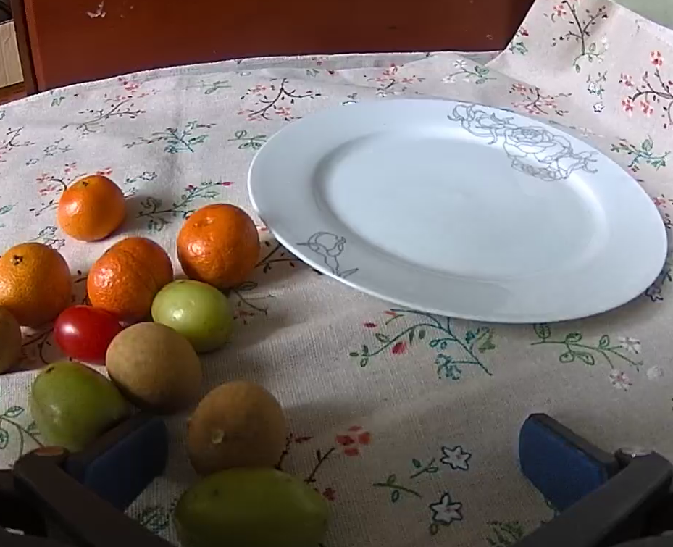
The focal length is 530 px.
I'd like to know which is nearer the camera: the point at (662, 282) or the point at (224, 416). Answer: the point at (224, 416)
the depth at the point at (81, 281) in meters? Answer: 0.212 m
Give the depth of the point at (280, 124) relative to the camera. Use meters. Answer: 0.334 m
The point at (453, 504) is how far from the point at (23, 360) in meters? Answer: 0.154 m
